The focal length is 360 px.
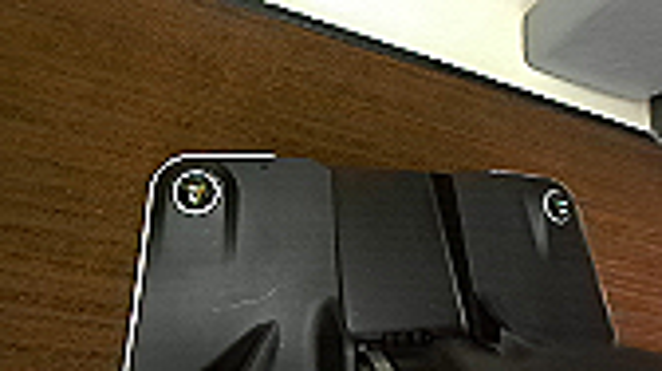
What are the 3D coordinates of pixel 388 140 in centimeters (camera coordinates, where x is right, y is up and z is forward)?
(13.1, 10.4, 81.5)

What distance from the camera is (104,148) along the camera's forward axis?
65.5 centimetres

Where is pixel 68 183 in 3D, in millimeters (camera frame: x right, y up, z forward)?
(-456, 4, 622)

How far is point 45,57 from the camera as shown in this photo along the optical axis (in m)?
0.666

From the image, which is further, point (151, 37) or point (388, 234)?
point (151, 37)

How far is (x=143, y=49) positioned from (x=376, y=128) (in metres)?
0.509

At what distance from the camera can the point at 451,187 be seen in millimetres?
540

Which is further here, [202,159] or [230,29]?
[230,29]

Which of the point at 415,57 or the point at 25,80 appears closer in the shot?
the point at 25,80

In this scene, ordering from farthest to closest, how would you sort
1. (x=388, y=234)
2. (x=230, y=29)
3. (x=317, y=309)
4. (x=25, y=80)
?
(x=230, y=29), (x=25, y=80), (x=388, y=234), (x=317, y=309)

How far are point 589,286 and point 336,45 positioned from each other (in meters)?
0.683

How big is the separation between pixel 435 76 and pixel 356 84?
8.74 inches

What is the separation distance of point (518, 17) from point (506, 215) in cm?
73.3

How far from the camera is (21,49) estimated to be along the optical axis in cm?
65.7

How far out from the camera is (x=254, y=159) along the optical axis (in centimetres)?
46.8

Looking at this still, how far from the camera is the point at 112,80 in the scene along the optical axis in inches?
27.12

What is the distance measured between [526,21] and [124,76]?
1019 millimetres

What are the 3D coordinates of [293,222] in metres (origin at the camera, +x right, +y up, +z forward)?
(-0.047, -0.048, 0.456)

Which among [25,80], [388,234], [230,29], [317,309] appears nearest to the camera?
[317,309]

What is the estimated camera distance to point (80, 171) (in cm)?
63.2

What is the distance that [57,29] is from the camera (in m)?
0.684

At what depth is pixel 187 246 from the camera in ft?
1.369

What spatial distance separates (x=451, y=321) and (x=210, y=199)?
361 millimetres
